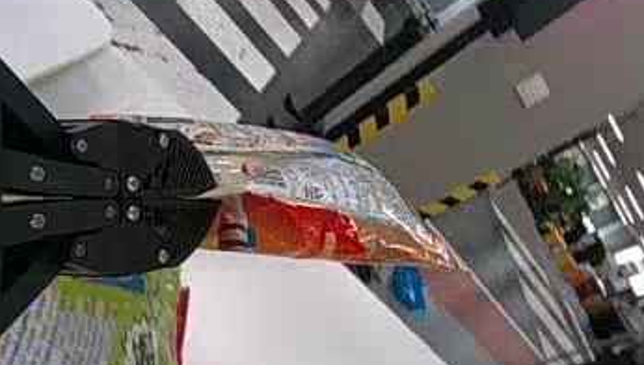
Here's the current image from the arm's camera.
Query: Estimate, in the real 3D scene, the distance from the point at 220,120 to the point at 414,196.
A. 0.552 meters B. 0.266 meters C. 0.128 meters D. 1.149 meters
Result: D
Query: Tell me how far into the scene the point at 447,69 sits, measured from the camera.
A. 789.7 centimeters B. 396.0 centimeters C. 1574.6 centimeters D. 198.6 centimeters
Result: D
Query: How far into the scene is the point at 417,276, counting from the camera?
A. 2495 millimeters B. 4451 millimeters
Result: A
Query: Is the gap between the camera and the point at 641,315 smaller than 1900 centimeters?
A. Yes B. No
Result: A
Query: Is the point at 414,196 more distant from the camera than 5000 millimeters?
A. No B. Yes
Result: A
